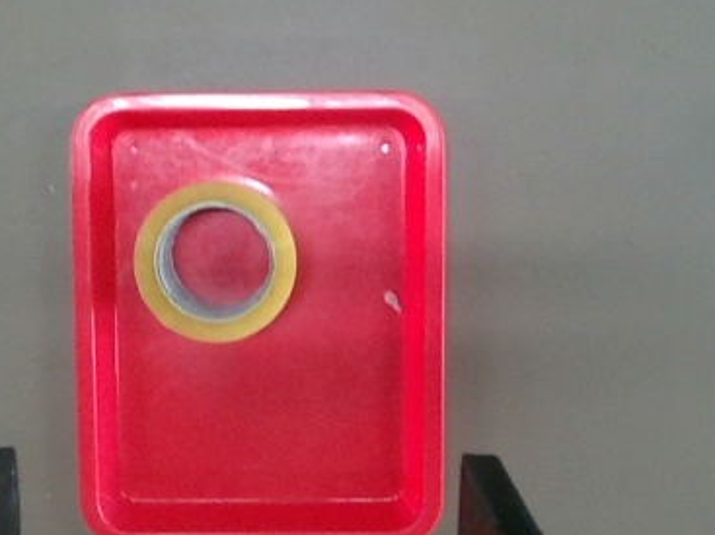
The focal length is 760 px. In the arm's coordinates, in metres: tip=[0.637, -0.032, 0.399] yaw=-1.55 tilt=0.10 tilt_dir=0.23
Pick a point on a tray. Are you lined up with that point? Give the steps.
Tray: pixel (252, 446)
Going straight down, the gripper lands at: (285, 274)
Error right in the image ≈ -0.029 m
Error up in the image ≈ -0.137 m
Image right, in the arm's axes = (cos(yaw), sin(yaw)) = (cos(-1.55), sin(-1.55)) = (0.021, -1.000)
Image up, in the arm's axes = (-sin(yaw), cos(yaw)) = (1.000, 0.021)
Move = error right * image right + error up * image up = -0.029 * (0.021, -1.000) + (-0.137) * (1.000, 0.021) = (-0.138, 0.026) m
New position = tip + move = (0.637, -0.032) + (-0.138, 0.026) = (0.499, -0.006) m
Distance to move = sqrt((-0.138)^2 + 0.026^2) = 0.140 m
Lined up (within 0.02 m)? 0.140 >= 0.02, so no
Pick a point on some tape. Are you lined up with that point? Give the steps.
Tape: pixel (217, 257)
Going straight down, the gripper lands at: (285, 274)
Error right in the image ≈ -0.052 m
Error up in the image ≈ 0.007 m
Image right, in the arm's axes = (cos(yaw), sin(yaw)) = (cos(-1.55), sin(-1.55)) = (0.021, -1.000)
Image up, in the arm's axes = (-sin(yaw), cos(yaw)) = (1.000, 0.021)
Move = error right * image right + error up * image up = -0.052 * (0.021, -1.000) + 0.007 * (1.000, 0.021) = (0.006, 0.052) m
New position = tip + move = (0.637, -0.032) + (0.006, 0.052) = (0.643, 0.020) m
Distance to move = sqrt(0.006^2 + 0.052^2) = 0.052 m
Lined up (within 0.02 m)? 0.052 >= 0.02, so no
